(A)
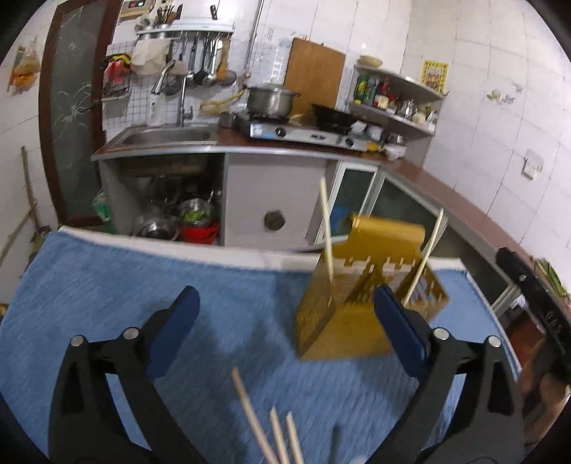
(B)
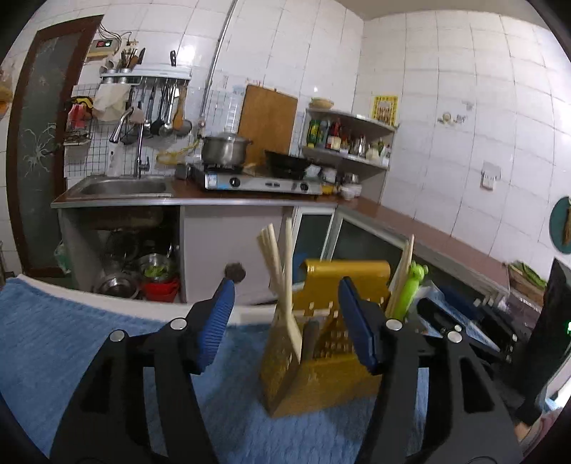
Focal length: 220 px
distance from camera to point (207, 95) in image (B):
1.17 m
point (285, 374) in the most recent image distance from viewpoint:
0.15 m
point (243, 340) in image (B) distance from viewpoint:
0.28 m
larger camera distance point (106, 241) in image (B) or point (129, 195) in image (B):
point (106, 241) in image (B)
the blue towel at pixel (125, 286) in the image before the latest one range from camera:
0.26 m
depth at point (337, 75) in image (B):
1.62 m
